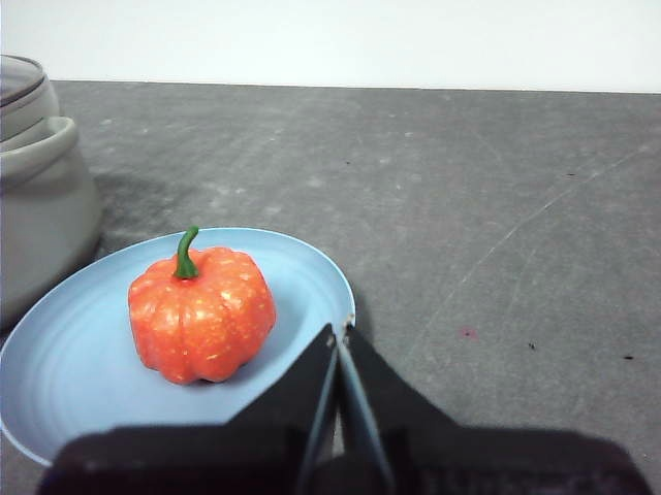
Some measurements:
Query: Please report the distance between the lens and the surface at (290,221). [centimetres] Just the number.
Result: 41.3
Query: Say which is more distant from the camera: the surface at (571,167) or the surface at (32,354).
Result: surface at (571,167)
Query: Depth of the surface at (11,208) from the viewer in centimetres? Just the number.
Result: 26.9
